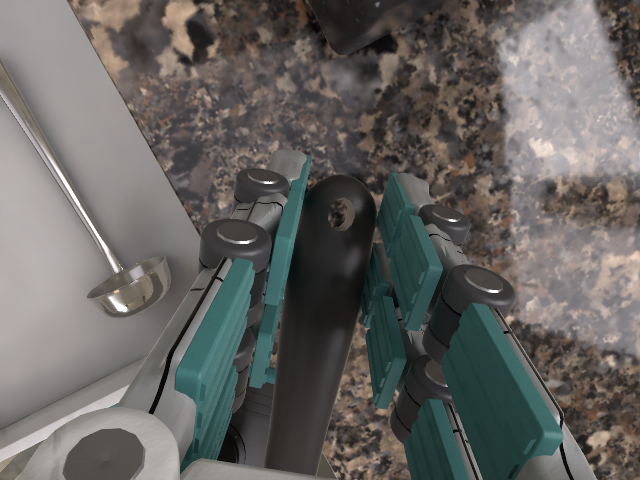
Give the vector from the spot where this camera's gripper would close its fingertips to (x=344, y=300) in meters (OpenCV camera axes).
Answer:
(0.003, 0.017, 0.006)

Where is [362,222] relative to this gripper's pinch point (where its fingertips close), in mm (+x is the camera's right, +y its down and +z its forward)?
(9, -9, 5)

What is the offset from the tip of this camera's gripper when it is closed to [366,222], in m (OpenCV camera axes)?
(0.010, -0.010, 0.006)

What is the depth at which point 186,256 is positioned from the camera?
1.683ft

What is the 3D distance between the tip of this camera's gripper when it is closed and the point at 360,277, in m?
0.015

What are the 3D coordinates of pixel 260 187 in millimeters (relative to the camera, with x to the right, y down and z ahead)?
(-16, -14, 120)

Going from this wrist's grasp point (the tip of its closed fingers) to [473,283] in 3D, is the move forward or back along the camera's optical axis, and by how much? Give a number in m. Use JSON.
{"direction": "back", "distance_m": 0.052}

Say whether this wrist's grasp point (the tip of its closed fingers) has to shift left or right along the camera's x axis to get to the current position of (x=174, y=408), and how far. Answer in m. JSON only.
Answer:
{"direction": "left", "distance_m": 0.025}

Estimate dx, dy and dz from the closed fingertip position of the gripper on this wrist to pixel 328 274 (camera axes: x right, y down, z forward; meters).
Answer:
(-0.003, 0.008, 0.004)

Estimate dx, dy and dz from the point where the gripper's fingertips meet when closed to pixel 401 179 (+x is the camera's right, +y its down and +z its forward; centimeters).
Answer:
(2.1, -2.3, 0.0)

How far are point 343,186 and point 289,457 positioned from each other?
97mm

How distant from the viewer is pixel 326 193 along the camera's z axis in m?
0.154

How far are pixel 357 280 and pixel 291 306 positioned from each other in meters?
0.024

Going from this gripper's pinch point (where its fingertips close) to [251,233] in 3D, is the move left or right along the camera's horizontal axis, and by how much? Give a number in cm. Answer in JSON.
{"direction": "left", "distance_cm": 2.0}

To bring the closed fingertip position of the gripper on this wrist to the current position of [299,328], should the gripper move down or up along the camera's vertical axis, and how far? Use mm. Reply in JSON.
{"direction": "down", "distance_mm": 27}

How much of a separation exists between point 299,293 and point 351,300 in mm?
18

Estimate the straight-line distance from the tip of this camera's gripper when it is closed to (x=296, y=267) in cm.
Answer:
1.6

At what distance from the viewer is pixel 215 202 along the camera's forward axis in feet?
0.719

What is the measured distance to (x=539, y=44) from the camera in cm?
21.4

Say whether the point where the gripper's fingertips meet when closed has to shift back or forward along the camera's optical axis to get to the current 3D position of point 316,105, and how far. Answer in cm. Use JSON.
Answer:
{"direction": "forward", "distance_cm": 6.5}
